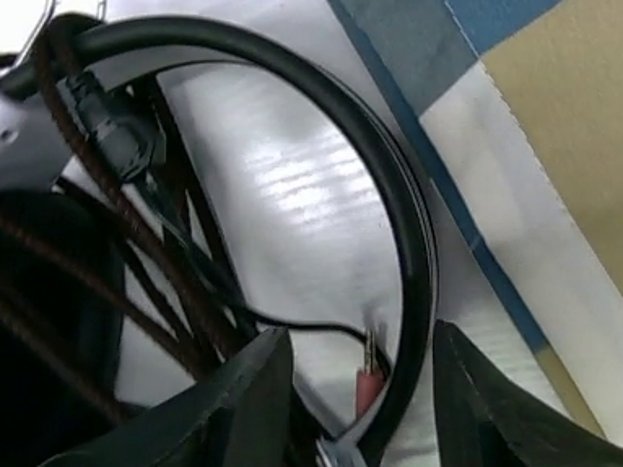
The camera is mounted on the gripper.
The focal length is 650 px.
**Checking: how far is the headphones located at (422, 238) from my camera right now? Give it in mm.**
162 mm

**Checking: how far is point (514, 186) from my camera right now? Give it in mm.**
172 mm

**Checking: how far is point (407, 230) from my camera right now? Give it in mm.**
160 mm

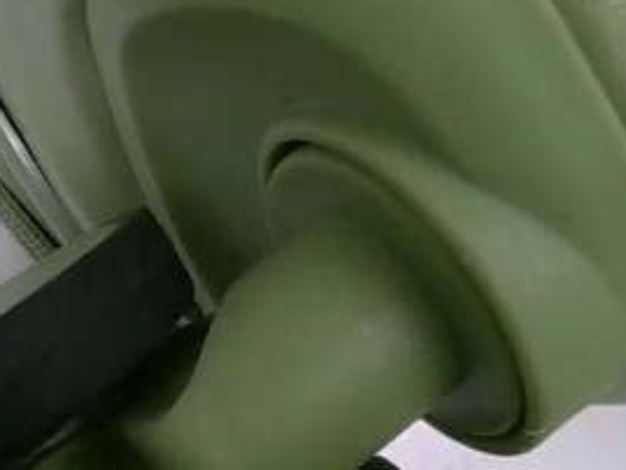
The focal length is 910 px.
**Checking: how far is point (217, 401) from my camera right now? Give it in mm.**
98 mm

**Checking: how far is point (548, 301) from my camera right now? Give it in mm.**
96 mm

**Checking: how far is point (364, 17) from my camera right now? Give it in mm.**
93 mm

